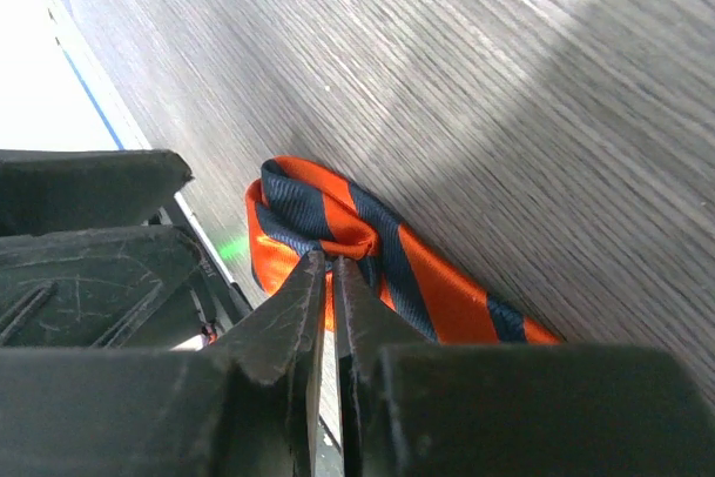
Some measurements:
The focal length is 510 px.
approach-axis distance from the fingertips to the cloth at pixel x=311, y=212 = 15mm.
